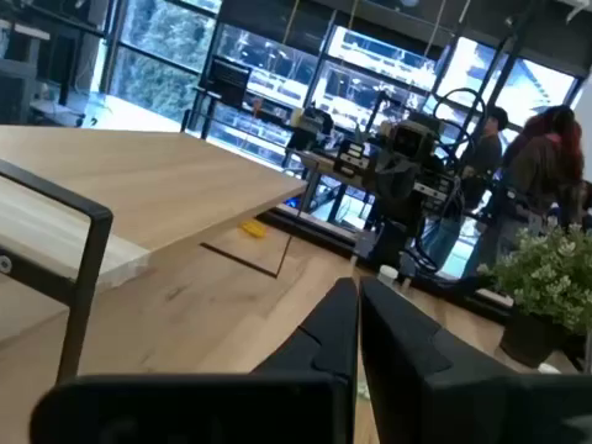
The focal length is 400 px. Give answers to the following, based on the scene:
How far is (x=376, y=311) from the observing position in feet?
0.27

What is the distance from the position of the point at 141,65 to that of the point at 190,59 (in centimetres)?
51.3

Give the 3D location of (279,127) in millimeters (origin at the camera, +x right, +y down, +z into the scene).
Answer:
(-162, -957, 4082)

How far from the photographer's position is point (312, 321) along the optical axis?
78 mm

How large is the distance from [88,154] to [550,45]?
15.809ft

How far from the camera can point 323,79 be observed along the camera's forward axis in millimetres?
4005

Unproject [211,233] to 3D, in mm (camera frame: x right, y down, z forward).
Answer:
(-59, 8, 284)

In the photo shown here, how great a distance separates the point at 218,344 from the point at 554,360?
23.20 inches

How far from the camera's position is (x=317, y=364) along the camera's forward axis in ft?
0.20

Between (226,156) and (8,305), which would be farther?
(226,156)

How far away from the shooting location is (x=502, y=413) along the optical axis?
0.118 ft

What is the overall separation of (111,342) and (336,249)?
49.0cm

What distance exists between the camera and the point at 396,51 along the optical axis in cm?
386.0

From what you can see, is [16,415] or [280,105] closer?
[16,415]

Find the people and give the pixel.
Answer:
[535,160]

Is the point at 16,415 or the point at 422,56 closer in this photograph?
the point at 16,415

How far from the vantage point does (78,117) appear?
379.9 cm

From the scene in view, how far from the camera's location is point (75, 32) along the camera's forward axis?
3.52 m
